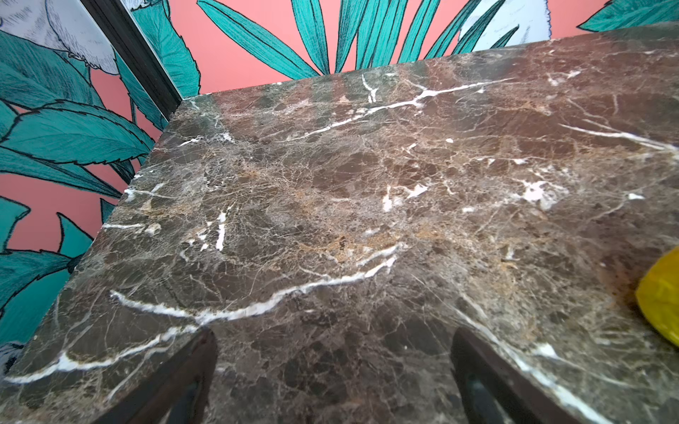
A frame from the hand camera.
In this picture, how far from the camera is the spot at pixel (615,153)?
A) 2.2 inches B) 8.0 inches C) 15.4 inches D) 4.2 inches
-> B
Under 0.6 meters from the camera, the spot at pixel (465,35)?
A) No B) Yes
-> B
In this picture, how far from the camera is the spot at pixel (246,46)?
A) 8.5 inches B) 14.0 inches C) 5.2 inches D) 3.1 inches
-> B
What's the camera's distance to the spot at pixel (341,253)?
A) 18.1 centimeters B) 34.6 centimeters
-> A
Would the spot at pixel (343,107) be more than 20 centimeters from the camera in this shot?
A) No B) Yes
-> B
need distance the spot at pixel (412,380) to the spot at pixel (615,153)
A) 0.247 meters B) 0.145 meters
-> A
